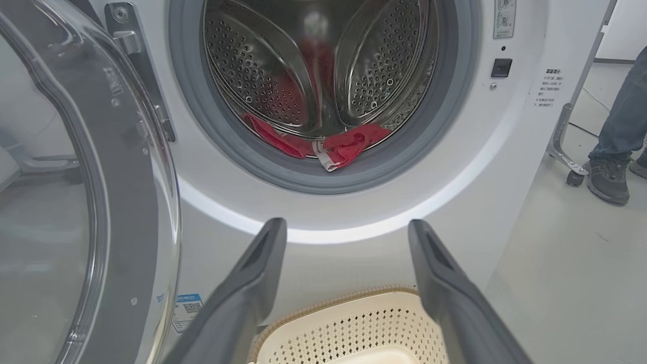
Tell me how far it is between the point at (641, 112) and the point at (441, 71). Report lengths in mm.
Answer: 896 millimeters
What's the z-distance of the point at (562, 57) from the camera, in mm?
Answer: 308 millimeters
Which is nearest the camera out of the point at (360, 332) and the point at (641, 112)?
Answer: the point at (360, 332)
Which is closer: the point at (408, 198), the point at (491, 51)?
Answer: the point at (491, 51)
